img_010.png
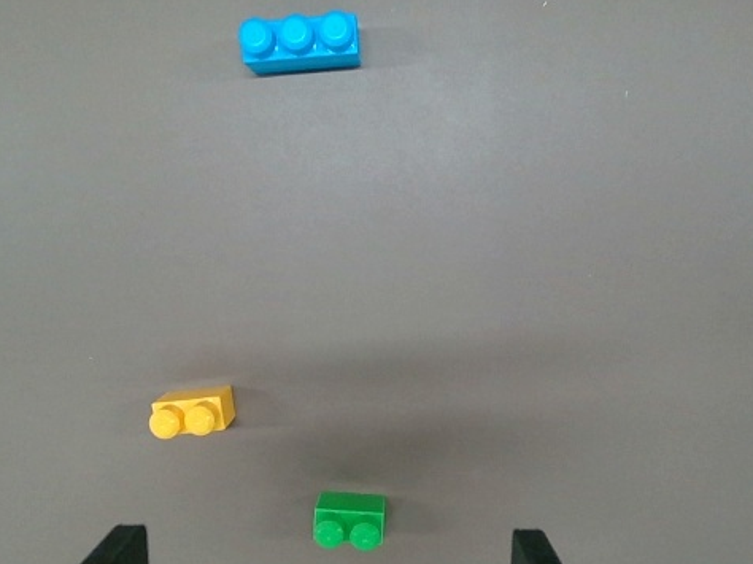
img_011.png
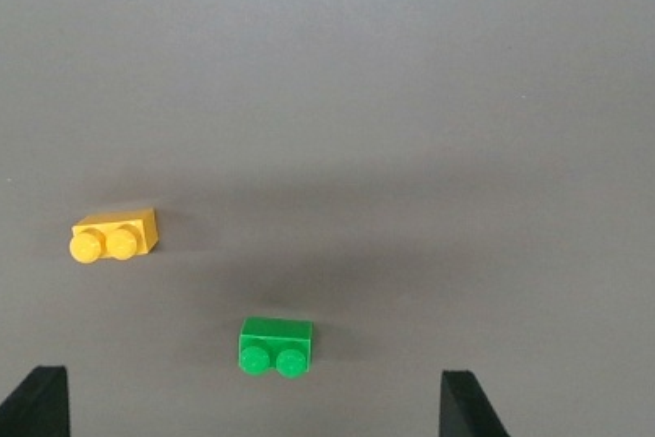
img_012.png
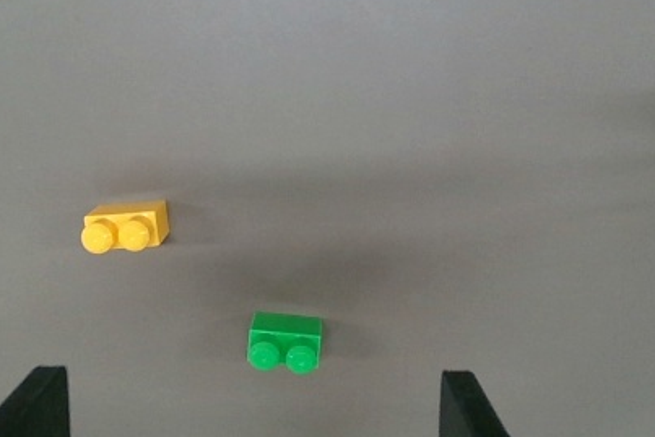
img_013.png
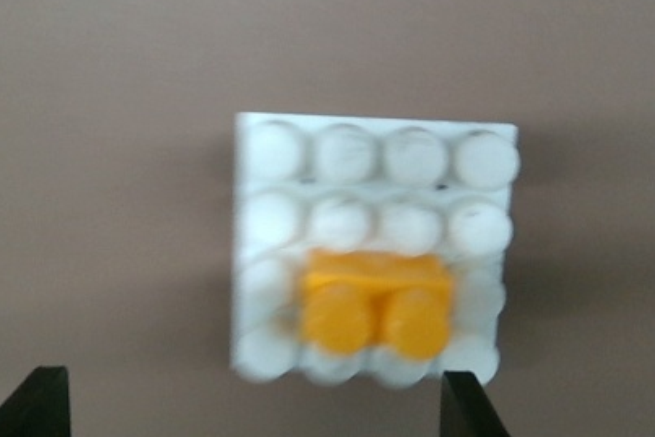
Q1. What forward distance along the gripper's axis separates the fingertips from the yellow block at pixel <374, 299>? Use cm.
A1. About 10.2 cm.

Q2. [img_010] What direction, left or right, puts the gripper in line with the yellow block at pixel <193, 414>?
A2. Left.

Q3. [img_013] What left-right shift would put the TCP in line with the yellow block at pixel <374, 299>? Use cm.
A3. 4.3 cm to the right.

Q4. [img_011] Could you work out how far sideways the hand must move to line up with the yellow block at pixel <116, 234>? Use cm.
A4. 14.1 cm to the left.

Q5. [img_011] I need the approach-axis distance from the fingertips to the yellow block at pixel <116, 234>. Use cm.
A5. About 35.4 cm.

